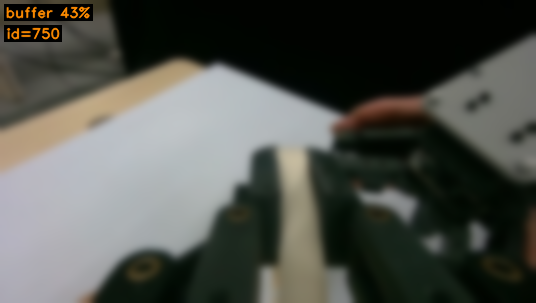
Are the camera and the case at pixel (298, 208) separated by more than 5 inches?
no
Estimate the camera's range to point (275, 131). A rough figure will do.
16 inches
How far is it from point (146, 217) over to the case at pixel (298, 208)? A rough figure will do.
9 inches
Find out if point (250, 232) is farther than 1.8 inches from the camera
yes
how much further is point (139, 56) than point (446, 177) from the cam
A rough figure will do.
45 inches
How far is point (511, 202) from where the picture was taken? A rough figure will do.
6 inches
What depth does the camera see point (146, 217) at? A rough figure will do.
11 inches
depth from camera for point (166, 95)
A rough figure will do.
17 inches
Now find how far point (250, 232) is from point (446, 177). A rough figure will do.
5 inches
